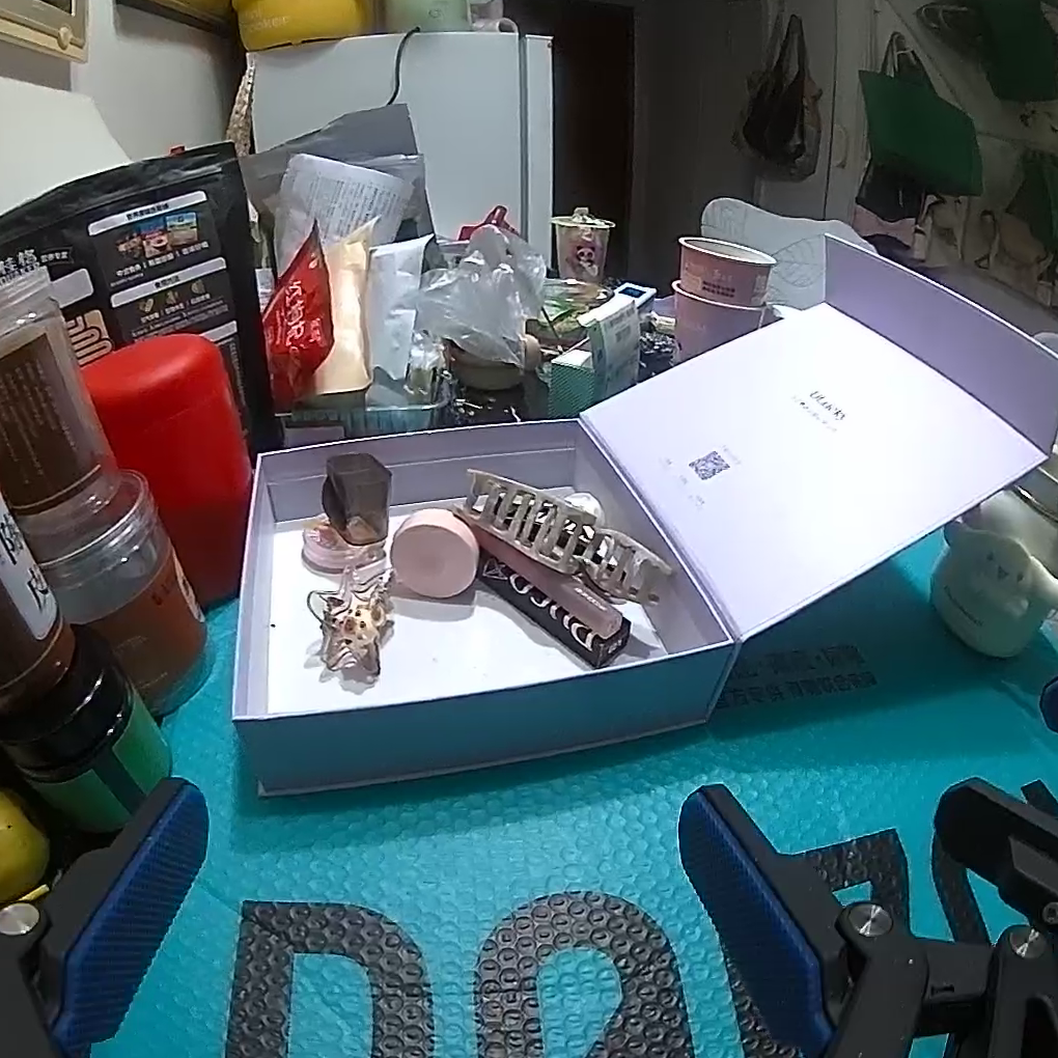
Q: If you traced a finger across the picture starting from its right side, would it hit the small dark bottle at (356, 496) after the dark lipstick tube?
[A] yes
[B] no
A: A
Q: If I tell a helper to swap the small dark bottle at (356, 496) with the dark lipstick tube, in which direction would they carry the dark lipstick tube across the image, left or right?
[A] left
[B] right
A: A
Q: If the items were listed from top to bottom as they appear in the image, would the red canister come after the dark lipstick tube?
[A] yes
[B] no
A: B
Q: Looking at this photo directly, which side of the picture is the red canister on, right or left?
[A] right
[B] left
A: B
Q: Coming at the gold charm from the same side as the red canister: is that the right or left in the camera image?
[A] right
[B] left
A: B
